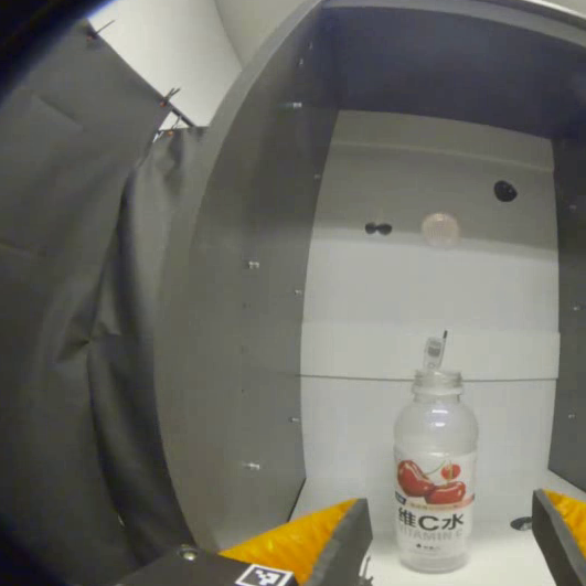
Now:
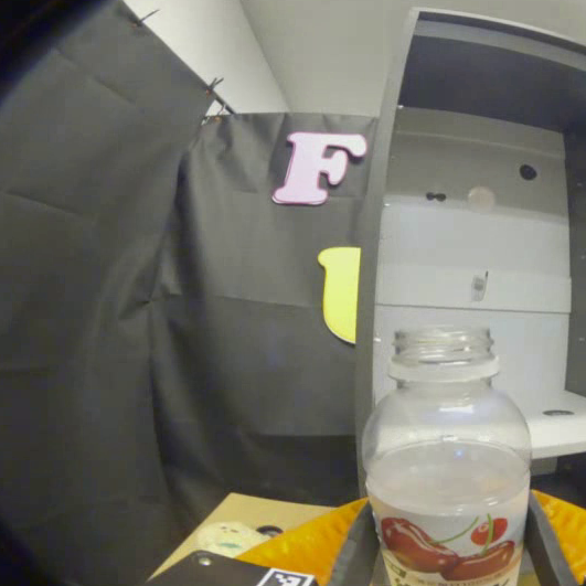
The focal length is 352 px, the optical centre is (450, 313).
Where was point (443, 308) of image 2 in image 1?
[385, 380]
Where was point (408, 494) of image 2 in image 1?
moved
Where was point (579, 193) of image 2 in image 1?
[573, 219]
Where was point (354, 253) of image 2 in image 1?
hidden
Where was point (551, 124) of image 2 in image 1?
[536, 126]
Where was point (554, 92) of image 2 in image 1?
[539, 84]
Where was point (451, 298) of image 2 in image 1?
[397, 367]
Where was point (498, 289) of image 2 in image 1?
[460, 353]
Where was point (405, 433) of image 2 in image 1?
moved
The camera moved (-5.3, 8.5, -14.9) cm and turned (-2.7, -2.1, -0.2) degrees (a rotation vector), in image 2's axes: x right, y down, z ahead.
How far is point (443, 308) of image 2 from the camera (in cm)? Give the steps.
In image 1: (385, 380)
Lens distortion: too large to triangulate
Depth by eye ≈ 58.9 cm
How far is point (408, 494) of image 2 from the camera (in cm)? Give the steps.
In image 1: it moved, so can't triangulate
Depth by eye ≈ 10.2 cm
